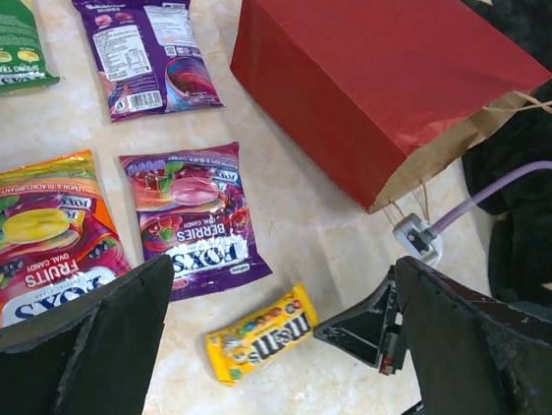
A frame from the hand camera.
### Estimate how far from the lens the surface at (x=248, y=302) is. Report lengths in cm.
44.6cm

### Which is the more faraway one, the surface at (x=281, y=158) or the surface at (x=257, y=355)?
the surface at (x=281, y=158)

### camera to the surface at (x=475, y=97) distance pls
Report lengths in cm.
40.2cm

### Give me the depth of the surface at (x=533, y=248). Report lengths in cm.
58.6cm

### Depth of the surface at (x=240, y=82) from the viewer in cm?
51.2cm

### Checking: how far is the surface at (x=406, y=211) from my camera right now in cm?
58.1cm

